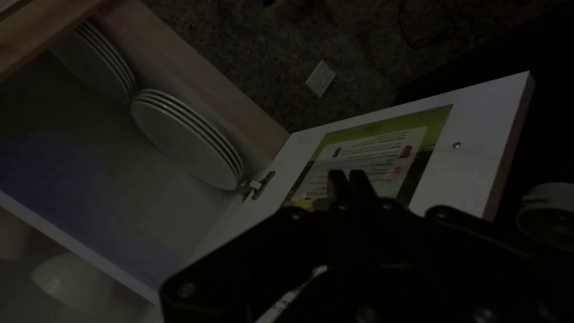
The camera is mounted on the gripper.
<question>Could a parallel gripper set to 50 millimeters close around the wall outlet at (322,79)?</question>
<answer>no</answer>
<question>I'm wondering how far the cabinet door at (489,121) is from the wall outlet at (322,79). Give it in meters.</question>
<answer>about 0.79 meters</answer>
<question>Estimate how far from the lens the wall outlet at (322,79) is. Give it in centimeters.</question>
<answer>about 106 centimeters</answer>
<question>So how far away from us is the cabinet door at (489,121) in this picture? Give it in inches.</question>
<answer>about 12 inches</answer>
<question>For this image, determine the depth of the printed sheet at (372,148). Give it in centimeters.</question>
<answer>about 41 centimeters</answer>
